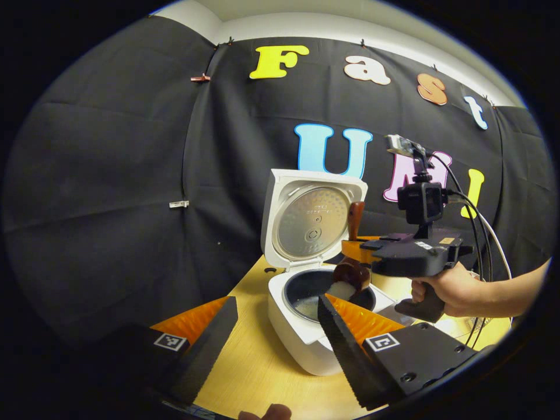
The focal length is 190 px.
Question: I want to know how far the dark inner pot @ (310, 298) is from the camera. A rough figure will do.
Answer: 44 cm, roughly.

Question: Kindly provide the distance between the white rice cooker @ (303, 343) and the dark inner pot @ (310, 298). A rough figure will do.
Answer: About 22 cm.

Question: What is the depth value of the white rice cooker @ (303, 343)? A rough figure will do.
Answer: Estimated at 23 cm.

